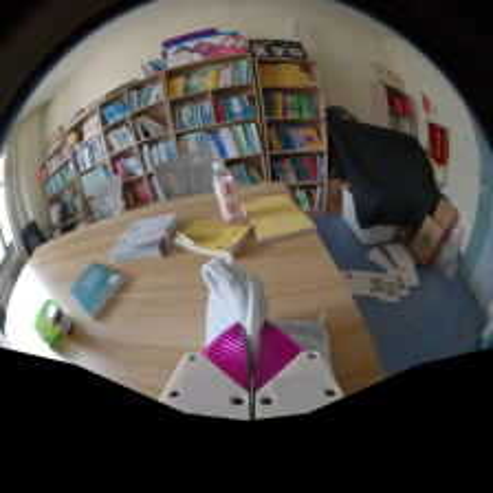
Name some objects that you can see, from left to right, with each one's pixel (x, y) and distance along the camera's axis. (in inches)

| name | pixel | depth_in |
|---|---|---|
| teal book | [95, 287] | 17.5 |
| yellow book | [201, 236] | 22.3 |
| white plastic bottle | [223, 179] | 21.1 |
| yellow book | [271, 218] | 24.0 |
| yellow book | [271, 135] | 61.6 |
| white paper | [375, 254] | 54.6 |
| cardboard box | [381, 232] | 55.5 |
| black cloth | [388, 172] | 50.6 |
| white paper | [390, 293] | 41.2 |
| white paper | [397, 252] | 52.7 |

